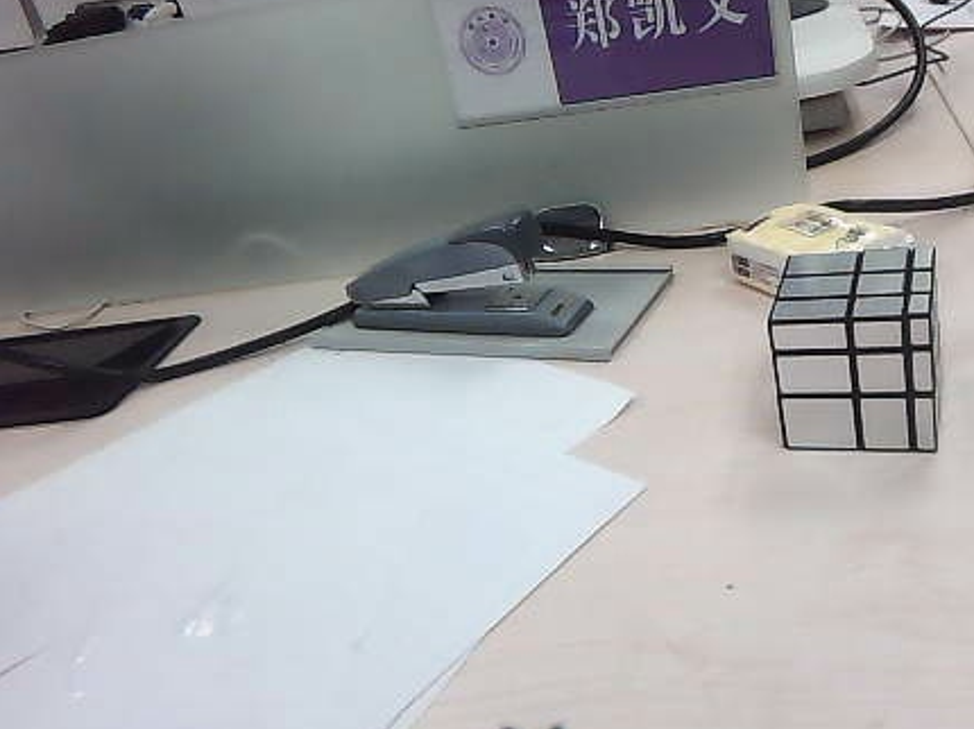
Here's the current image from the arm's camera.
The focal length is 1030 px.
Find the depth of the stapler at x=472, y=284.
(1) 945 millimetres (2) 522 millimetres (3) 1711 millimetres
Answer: 2
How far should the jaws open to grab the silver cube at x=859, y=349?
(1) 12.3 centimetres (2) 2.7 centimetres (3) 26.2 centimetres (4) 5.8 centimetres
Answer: 4
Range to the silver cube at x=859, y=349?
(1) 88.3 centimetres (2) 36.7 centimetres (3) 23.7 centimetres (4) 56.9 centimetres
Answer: 2
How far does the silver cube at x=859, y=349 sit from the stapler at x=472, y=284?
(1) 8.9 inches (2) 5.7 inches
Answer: 1
